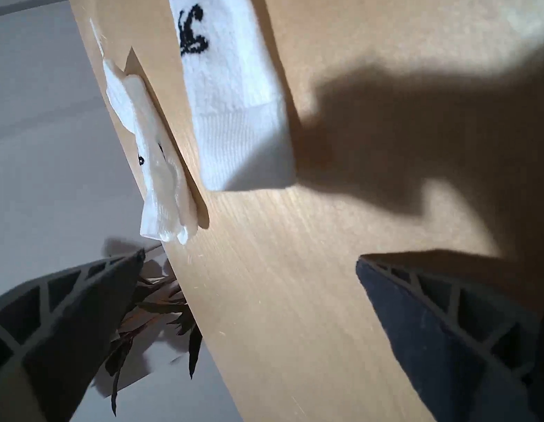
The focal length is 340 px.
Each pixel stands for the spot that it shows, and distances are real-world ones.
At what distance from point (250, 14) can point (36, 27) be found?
172.3 cm

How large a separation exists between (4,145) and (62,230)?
0.481 meters

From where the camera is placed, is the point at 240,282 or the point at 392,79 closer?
the point at 392,79

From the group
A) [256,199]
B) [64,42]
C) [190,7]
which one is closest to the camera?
[190,7]

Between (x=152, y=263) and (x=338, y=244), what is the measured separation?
1.595 metres

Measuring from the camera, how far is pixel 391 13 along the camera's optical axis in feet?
0.244

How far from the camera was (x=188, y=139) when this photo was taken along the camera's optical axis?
22.0 centimetres

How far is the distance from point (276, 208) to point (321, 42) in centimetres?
8.4

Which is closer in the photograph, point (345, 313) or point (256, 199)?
point (345, 313)

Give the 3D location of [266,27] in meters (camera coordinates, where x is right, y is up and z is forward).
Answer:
(-0.002, 0.065, 0.112)

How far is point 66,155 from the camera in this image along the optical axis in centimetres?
152.8

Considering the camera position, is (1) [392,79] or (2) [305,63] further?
(2) [305,63]

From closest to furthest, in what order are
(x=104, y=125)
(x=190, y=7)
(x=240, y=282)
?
(x=190, y=7)
(x=240, y=282)
(x=104, y=125)

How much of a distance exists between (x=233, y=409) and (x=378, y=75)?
2.254 m

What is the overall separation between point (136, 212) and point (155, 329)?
1.911 ft

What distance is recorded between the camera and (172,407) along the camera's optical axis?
1794 millimetres

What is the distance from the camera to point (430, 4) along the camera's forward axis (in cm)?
6.6

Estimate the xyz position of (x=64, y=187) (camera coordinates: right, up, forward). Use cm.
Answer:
(-99.8, 9.5, 153.4)

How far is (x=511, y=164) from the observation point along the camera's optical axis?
0.226 ft

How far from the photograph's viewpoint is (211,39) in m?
0.125

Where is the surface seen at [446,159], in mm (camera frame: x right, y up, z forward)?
(43, 12, 82)

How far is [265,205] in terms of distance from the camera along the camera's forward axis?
17.0 centimetres

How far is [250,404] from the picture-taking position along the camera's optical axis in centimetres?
44.0
